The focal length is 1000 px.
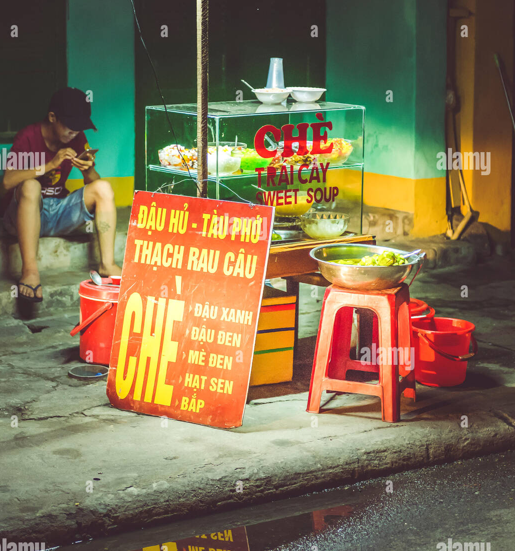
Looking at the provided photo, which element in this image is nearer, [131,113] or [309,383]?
[309,383]

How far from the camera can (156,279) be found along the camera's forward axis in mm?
5841

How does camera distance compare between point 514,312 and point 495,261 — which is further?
point 495,261

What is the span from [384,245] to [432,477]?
4688 mm

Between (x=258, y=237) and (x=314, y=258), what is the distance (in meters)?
0.51

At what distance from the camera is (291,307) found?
6.32 meters

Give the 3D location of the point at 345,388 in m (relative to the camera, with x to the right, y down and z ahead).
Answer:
(0.51, 0.65, 5.79)

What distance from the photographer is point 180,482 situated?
4.88 metres

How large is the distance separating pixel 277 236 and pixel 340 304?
2.87 ft

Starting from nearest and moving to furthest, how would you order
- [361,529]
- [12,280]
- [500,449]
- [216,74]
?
[361,529] → [500,449] → [12,280] → [216,74]

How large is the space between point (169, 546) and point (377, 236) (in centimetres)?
598

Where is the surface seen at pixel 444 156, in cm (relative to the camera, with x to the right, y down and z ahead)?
(186, -118, 998)

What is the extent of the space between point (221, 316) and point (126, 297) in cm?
66

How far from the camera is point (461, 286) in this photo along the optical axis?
8984 millimetres

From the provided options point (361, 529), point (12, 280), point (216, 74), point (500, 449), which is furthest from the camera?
point (216, 74)

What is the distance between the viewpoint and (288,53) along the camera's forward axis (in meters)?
10.2

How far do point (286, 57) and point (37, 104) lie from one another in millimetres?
2688

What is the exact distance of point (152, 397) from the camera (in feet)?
19.0

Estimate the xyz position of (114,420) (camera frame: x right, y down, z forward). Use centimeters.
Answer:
(-82, 82, 572)

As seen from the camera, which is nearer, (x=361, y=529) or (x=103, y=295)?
(x=361, y=529)

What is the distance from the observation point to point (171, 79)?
31.4ft

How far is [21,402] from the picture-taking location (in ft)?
19.7

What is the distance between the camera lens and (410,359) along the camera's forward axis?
5874mm
